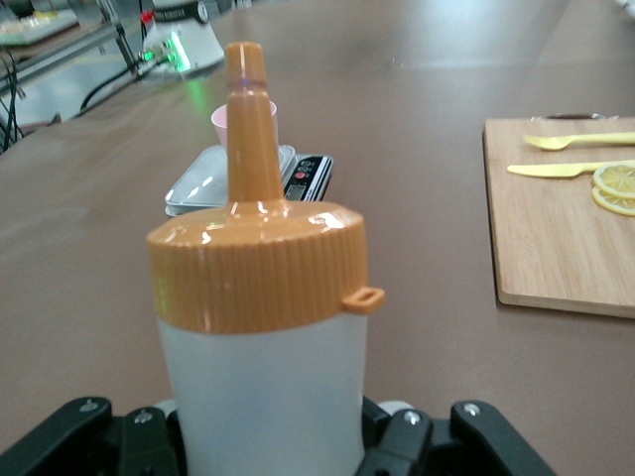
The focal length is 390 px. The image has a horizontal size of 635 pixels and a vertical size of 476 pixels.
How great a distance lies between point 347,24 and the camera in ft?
3.615

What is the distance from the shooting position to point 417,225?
0.446 metres

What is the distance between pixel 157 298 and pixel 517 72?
0.808m

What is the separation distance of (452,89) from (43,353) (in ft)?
2.367

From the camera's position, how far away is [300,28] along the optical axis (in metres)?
1.146

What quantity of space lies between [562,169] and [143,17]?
3.195 feet

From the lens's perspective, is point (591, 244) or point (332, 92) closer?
point (591, 244)

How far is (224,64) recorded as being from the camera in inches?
38.45

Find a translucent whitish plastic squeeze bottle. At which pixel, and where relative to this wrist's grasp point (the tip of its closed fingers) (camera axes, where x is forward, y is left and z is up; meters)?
(263,397), offset (-0.070, 0.003, 0.021)

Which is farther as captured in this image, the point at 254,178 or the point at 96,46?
the point at 96,46

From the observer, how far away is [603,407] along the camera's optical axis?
0.910 ft

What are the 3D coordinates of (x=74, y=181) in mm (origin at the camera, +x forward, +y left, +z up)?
(635, 409, 97)

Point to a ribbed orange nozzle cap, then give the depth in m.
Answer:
[256, 263], 0.082 m

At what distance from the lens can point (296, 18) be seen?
1232mm

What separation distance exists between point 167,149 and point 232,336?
668 mm

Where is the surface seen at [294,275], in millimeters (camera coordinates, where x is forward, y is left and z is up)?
(84, 6, -8)

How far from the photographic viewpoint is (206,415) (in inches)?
3.70

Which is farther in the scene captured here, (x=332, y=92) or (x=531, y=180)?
(x=332, y=92)

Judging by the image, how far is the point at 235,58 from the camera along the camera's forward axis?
0.102 metres
